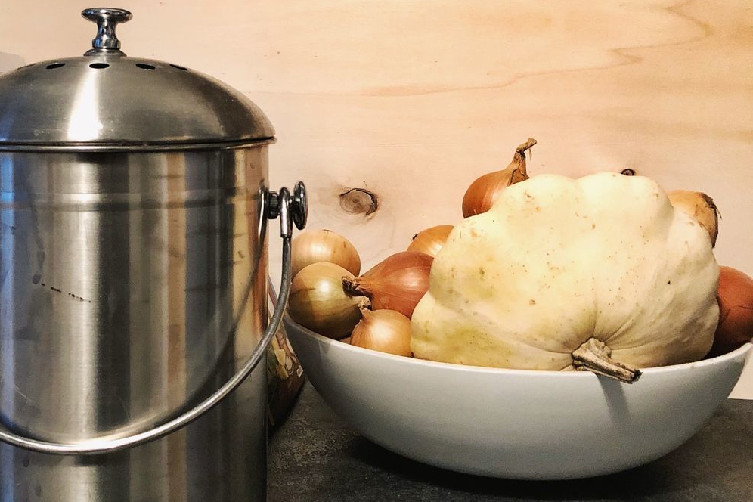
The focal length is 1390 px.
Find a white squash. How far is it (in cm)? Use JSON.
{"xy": [571, 277], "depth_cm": 73.4}
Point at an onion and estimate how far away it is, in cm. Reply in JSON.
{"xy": [394, 282], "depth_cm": 83.4}
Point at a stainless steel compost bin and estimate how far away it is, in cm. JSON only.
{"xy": [103, 318], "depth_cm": 66.2}
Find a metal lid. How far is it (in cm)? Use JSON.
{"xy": [100, 103], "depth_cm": 65.2}
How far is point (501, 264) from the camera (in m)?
0.744
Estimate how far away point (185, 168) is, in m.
0.666
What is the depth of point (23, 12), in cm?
104.6
